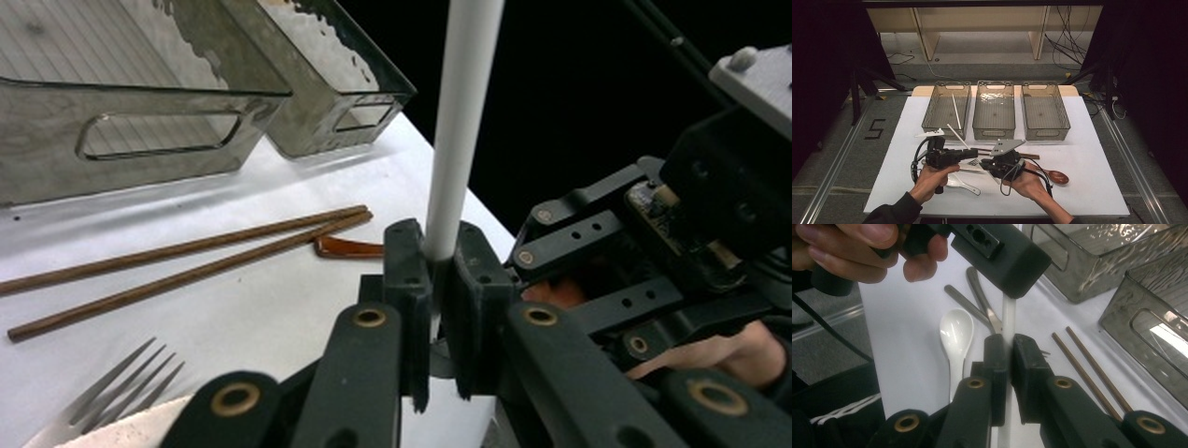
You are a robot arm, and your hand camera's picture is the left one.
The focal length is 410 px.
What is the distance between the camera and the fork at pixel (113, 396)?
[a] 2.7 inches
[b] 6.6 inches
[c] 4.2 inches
b
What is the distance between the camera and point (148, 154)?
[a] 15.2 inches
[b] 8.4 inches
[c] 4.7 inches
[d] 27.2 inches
b
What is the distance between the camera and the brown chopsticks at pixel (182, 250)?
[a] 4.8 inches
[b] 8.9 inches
b
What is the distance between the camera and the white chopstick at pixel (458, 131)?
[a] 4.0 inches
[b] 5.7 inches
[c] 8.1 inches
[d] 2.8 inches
d
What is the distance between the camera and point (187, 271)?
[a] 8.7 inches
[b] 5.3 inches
a
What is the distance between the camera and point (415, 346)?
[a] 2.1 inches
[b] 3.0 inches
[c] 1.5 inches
b
